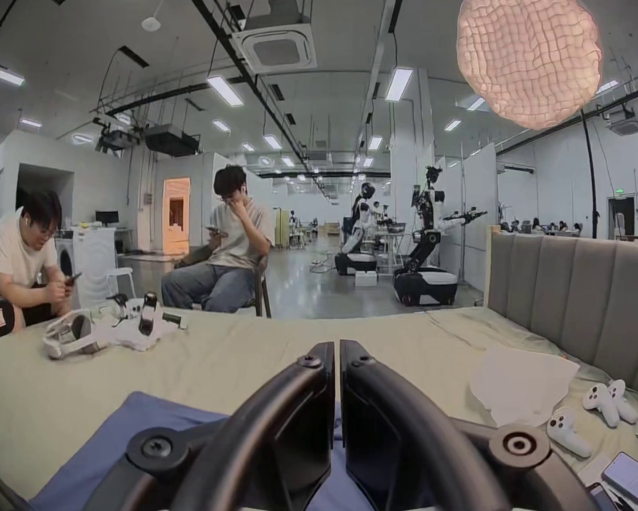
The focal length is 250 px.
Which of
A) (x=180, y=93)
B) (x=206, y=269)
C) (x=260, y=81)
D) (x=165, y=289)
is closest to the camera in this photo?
(x=165, y=289)

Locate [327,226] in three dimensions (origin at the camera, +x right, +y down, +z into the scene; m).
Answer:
(0.237, -0.857, 7.366)

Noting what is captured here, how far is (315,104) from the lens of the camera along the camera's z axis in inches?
265.27

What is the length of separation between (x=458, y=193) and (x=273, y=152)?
6.332 metres

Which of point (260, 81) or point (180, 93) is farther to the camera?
point (260, 81)

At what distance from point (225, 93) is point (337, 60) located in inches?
115.64

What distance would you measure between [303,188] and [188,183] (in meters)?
3.648

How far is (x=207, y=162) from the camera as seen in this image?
6.731 metres

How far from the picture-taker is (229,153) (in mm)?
7443

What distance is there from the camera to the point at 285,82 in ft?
19.139

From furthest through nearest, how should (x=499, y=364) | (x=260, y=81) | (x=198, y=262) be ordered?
(x=260, y=81), (x=198, y=262), (x=499, y=364)

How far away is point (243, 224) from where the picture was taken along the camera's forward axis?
1558 mm

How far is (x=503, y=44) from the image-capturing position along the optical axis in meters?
0.684

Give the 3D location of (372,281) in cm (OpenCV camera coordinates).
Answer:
(74.6, 36.8, 348.2)

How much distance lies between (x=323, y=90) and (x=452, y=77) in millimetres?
3619

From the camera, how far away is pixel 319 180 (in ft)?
24.509

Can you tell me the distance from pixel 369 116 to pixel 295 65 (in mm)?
4080

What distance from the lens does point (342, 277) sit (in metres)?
4.132

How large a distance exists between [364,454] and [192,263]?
177.8cm

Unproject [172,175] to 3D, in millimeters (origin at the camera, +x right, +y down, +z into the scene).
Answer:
(-4579, -2367, 6751)

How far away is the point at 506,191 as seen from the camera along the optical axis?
6.968 meters

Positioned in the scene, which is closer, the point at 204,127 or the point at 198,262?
the point at 198,262
